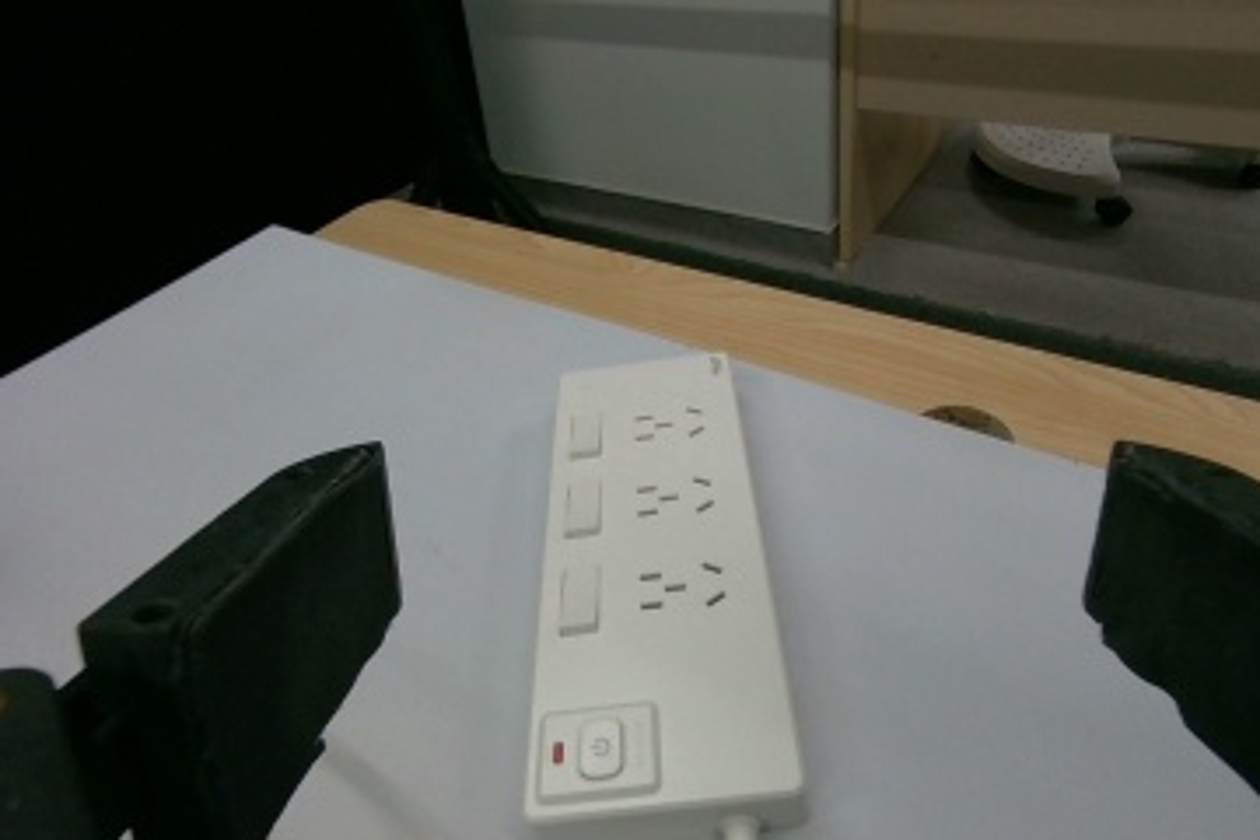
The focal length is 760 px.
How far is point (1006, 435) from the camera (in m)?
0.37
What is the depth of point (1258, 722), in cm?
7.1
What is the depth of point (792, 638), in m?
0.28
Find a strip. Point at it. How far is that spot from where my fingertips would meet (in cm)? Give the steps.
Where the fingertips would meet: at (733, 478), depth ≈ 11.2 cm
Strip: at (663, 593), depth ≈ 27.5 cm
Ahead = object depth - fingertip depth = 27.5 - 11.2 = 16.3 cm
Right of the fingertips ≈ -1.2 cm
Down from the fingertips ≈ 5.4 cm
Total distance = √(ahead² + right² + down²) = √(16.3² + (-1.2)² + 5.4²) = 17.2 cm
